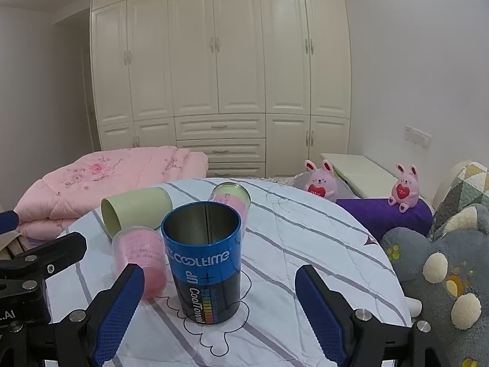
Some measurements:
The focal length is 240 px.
[request] Which has more distance from the camera: the blue metal can-shaped cup near (204, 263) or the pale green cup near (135, 208)?
[reply] the pale green cup
[request] What is the distance between the camera and the folded pink quilt near (115, 177)? No need to be exact.
[reply] 1080mm
[request] Of the green-and-pink cylinder near (231, 197) and the pink cup near (140, 254), which one is farther from the camera?
[reply] the green-and-pink cylinder
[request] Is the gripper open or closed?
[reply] It is open
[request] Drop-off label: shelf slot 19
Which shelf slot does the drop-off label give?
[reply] Shelf slot 19
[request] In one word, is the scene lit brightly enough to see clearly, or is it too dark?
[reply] Bright
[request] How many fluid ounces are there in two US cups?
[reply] There are 16 US fluid ounces in two US cups.
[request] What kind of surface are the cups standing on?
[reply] They are on a round table covered with a white striped cloth.
